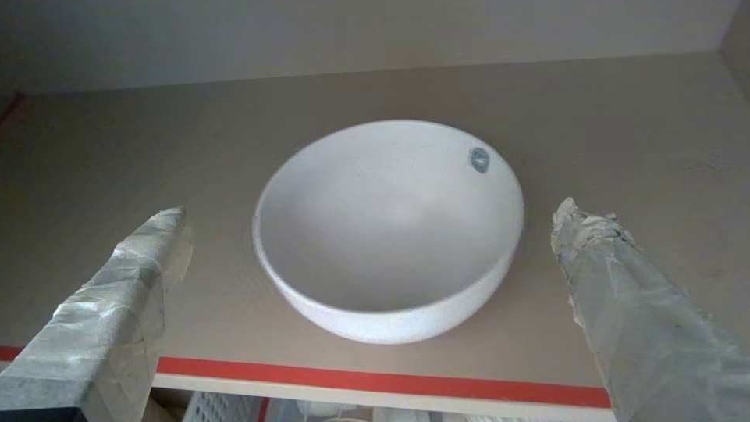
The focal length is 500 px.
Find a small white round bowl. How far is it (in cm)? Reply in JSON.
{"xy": [389, 228], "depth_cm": 27.7}
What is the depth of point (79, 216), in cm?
34.7
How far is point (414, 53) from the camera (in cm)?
39.3
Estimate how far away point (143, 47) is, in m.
0.421
